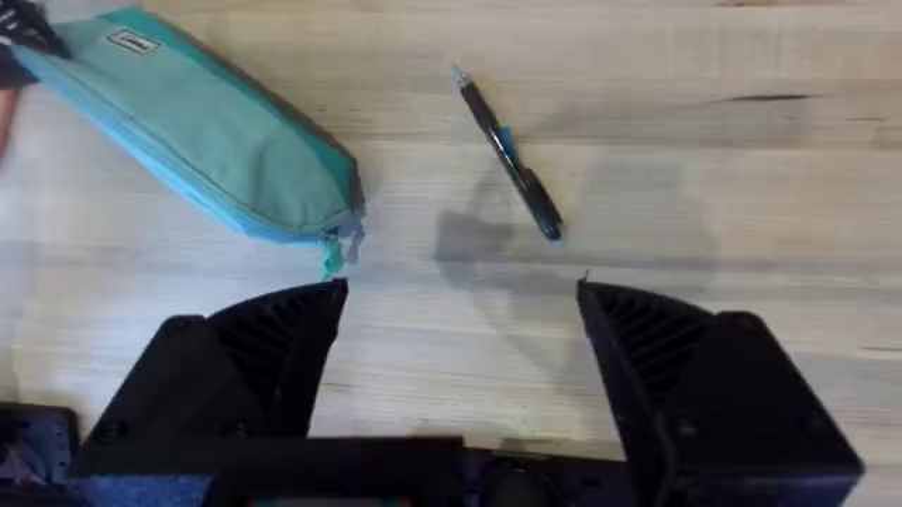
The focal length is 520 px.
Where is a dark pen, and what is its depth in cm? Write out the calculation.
Pixel: (527, 183)
Opposite edges: (460, 69), (559, 238)
Size in pixels = √((559 - 460)² + (238 - 69)²) = 196 px
Real size ≈ 14.2 cm
Distance = focal length × real size / size in pixels = 520 × 14.2 / 196 = 37.7 cm
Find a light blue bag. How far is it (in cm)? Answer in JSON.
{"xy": [236, 155], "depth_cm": 31.7}
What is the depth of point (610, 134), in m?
0.367
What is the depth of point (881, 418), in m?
0.377
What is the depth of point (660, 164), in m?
0.366
